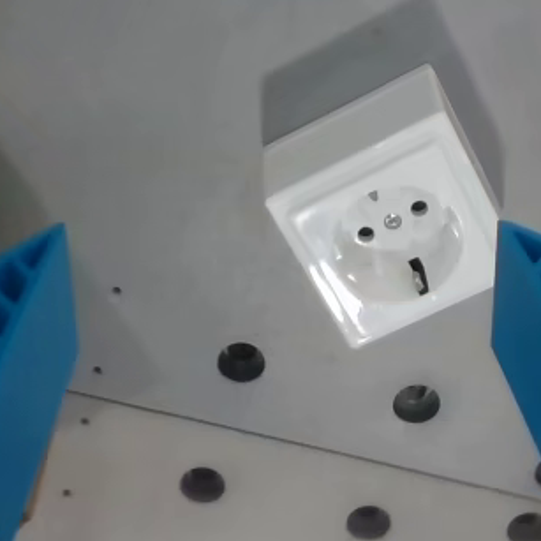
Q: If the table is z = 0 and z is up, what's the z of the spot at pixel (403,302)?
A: 4.7 centimeters
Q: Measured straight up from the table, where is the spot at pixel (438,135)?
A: 4.7 centimeters
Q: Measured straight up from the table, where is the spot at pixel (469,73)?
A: 0.0 centimeters
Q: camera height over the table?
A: 34.3 centimeters
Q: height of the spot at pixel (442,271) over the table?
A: 4.5 centimeters
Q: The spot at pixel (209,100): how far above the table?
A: 0.0 centimeters
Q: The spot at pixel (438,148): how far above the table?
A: 4.9 centimeters
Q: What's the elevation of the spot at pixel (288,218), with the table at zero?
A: 4.7 centimeters
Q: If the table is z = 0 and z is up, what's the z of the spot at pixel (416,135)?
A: 4.6 centimeters
